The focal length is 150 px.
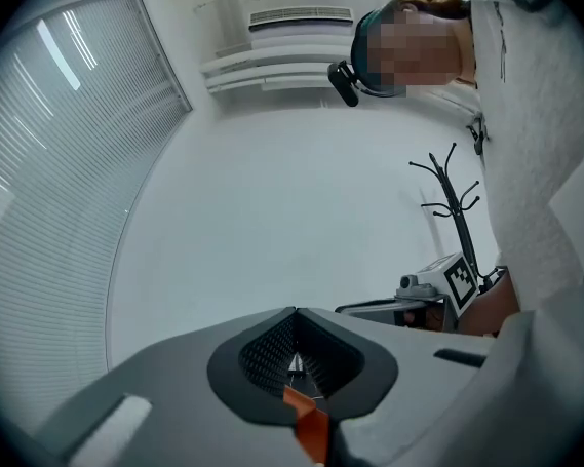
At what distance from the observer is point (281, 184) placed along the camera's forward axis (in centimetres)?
90.1

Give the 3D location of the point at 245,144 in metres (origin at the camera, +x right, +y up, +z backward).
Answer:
(-0.369, 0.707, -1.106)

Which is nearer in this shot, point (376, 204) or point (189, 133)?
point (376, 204)

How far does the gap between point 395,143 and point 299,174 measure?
2.693 ft

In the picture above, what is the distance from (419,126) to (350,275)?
5.142ft

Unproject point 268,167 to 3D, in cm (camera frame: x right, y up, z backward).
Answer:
(-15.7, 43.2, -96.8)

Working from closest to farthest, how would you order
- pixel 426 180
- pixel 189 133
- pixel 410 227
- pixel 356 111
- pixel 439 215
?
1. pixel 439 215
2. pixel 410 227
3. pixel 426 180
4. pixel 189 133
5. pixel 356 111

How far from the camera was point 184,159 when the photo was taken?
99.6 centimetres

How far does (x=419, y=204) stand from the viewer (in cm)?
73.8

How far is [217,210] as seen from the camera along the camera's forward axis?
0.893m

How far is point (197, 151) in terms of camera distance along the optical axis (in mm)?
1133

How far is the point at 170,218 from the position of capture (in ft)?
3.037

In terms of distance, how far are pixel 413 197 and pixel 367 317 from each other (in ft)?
2.986

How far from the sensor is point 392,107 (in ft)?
3.841

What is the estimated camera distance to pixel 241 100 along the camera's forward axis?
1516 millimetres

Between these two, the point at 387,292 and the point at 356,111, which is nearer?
the point at 387,292

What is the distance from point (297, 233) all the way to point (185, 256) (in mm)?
669

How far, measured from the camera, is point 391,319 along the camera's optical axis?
167 mm

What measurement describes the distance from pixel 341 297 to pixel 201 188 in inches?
43.16

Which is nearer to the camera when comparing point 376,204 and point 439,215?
point 439,215

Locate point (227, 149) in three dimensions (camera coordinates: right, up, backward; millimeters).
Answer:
(-524, 678, -1113)

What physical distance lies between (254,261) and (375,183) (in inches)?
32.02

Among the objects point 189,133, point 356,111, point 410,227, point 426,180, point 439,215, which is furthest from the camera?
point 356,111
